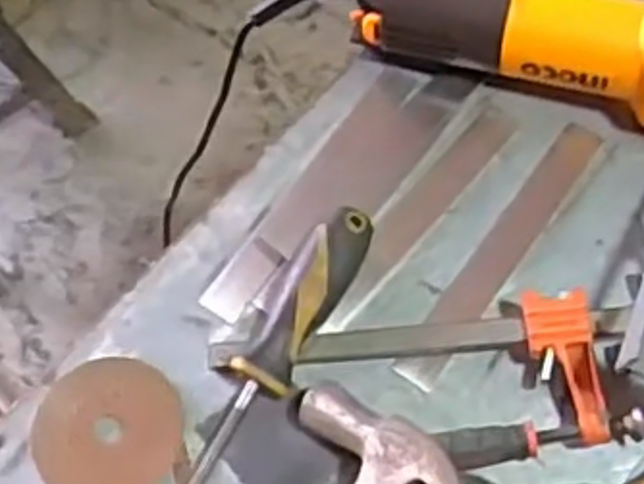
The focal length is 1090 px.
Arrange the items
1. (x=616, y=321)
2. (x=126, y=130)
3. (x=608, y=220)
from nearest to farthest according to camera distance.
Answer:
1. (x=616, y=321)
2. (x=608, y=220)
3. (x=126, y=130)

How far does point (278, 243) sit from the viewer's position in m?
0.64

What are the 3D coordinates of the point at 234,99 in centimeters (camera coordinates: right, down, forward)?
(-13.9, -22.8, 176.5)

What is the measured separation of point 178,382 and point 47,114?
1209 millimetres

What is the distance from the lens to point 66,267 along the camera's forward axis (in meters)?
1.65

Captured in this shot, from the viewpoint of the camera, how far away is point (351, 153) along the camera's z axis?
2.198 feet

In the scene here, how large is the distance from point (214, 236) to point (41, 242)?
3.577 ft

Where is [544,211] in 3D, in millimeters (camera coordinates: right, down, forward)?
(133, -18, 646)

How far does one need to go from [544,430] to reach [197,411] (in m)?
0.19

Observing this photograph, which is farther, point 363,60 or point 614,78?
point 363,60

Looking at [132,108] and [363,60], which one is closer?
[363,60]

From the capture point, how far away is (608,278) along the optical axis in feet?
2.06

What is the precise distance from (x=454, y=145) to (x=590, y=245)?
0.345ft

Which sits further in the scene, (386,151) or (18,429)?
(386,151)

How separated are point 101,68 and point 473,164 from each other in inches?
48.46

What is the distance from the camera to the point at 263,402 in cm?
59.3

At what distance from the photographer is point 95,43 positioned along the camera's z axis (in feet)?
5.98

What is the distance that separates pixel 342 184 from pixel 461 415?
16.0cm

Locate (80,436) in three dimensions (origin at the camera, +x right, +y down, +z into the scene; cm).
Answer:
(-13.2, 10.7, 59.8)

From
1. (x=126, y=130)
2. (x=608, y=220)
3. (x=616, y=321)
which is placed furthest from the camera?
(x=126, y=130)

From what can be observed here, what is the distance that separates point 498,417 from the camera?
595 millimetres

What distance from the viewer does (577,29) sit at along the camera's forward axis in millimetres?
632

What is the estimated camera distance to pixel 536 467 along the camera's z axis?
577 mm
